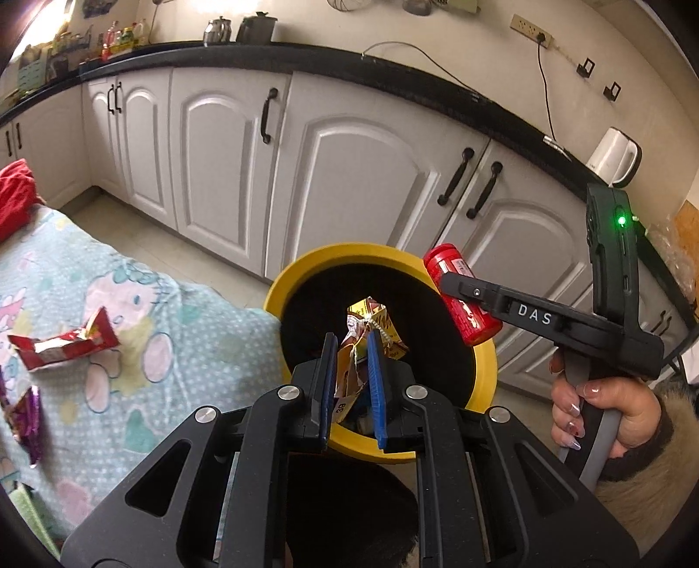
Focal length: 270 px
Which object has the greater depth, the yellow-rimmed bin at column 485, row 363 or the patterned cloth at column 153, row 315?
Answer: the yellow-rimmed bin
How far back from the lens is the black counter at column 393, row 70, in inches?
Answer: 13.5in
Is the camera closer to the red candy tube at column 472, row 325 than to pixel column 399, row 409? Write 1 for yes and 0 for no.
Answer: 0
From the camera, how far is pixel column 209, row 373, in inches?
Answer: 6.0in
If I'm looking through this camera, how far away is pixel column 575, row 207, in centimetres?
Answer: 37.7cm
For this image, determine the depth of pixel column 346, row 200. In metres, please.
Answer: 0.561m
